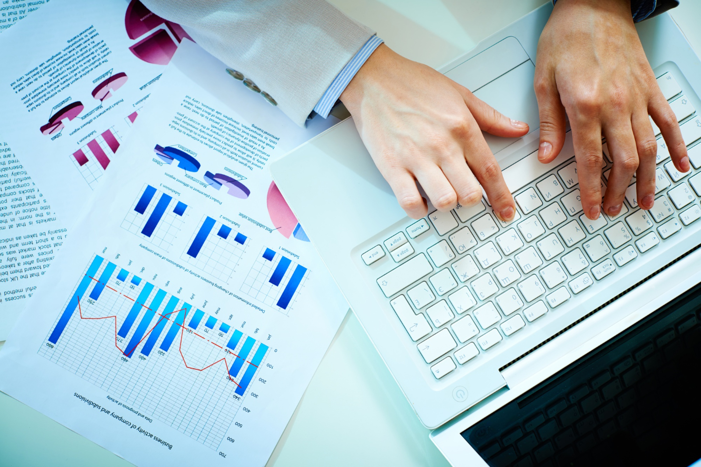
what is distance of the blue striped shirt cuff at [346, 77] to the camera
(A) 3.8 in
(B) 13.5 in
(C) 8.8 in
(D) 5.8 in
(B) 13.5 in
